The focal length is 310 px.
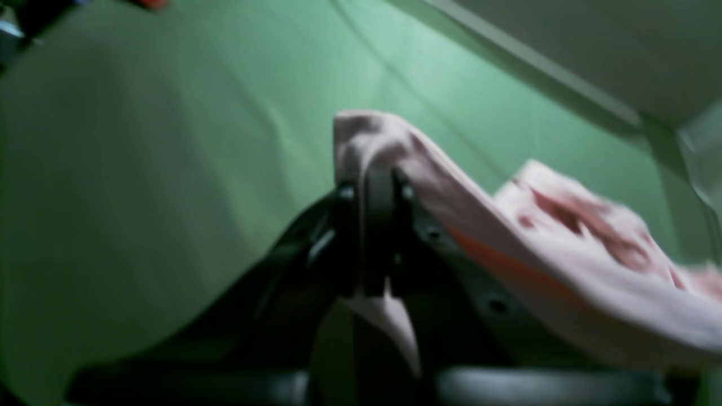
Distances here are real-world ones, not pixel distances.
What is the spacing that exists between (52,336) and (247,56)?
32.4 cm

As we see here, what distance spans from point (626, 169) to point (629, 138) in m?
0.105

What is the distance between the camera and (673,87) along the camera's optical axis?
584 millimetres

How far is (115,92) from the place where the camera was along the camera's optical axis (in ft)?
0.964

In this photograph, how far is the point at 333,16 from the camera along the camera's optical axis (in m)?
0.467

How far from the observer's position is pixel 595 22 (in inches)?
21.69

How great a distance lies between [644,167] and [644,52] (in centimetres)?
22.1

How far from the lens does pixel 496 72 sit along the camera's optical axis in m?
0.541

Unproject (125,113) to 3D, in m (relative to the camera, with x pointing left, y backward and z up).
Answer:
(0.228, -0.286, 0.087)

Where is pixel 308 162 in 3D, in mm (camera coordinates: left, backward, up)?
(61, -323, 46)

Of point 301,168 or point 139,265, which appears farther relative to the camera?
point 301,168

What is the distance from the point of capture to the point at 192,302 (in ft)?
0.752

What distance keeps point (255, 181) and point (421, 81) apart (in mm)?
293

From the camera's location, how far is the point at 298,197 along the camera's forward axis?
0.299m

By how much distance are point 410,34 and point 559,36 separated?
0.312 meters

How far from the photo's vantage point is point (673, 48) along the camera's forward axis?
1.766 feet

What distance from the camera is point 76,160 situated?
0.253 m

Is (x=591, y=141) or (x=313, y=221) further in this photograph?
(x=591, y=141)

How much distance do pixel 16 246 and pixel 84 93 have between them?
5.99 inches

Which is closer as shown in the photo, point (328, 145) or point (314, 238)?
point (314, 238)

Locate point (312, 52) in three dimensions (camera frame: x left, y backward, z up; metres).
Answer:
(0.074, -0.410, 0.207)

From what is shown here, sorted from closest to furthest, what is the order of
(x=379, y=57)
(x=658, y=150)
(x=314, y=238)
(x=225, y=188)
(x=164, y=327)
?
(x=314, y=238) → (x=164, y=327) → (x=225, y=188) → (x=379, y=57) → (x=658, y=150)

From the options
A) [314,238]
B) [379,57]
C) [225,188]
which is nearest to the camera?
[314,238]
